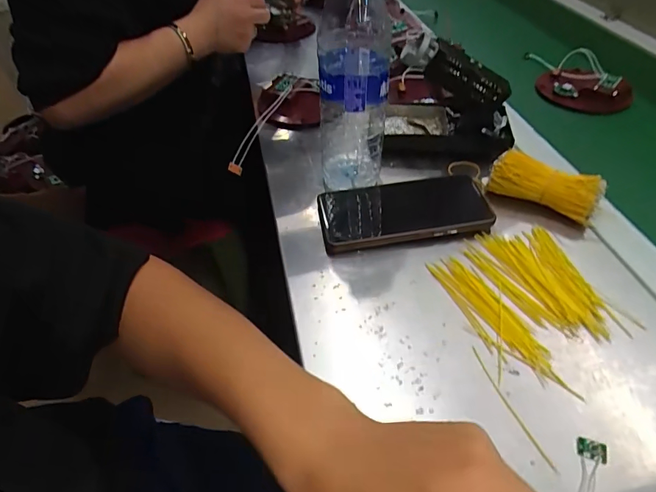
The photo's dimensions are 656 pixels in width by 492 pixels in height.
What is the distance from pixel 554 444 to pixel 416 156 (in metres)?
0.33

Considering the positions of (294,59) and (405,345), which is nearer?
(405,345)

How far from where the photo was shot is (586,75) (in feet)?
1.92

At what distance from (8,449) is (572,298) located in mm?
410

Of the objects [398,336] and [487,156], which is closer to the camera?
[398,336]

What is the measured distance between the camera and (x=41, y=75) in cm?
51.4

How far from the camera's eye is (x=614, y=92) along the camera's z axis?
0.55 m

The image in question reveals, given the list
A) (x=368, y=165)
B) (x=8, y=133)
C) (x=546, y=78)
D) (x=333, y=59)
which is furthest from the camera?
(x=8, y=133)

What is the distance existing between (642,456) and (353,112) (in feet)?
1.09

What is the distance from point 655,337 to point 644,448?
0.314ft

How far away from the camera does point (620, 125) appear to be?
56.8 centimetres

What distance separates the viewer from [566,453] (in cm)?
27.2

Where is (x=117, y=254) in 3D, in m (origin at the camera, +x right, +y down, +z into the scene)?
(-0.163, 0.006, 0.330)

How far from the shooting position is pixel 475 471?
175mm

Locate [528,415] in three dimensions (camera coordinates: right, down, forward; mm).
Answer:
(137, 116, 290)

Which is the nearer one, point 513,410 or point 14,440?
point 14,440

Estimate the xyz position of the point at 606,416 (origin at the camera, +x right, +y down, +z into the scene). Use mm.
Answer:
(188, 115, 287)

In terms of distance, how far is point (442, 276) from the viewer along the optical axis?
0.37 meters

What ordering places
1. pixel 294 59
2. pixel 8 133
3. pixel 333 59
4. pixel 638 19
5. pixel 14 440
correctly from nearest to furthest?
pixel 14 440
pixel 333 59
pixel 294 59
pixel 638 19
pixel 8 133

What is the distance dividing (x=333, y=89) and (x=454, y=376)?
0.853 ft

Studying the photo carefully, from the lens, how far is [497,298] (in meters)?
0.35

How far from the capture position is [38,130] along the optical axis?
4.143 feet

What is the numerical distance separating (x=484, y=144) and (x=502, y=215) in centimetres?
8.2
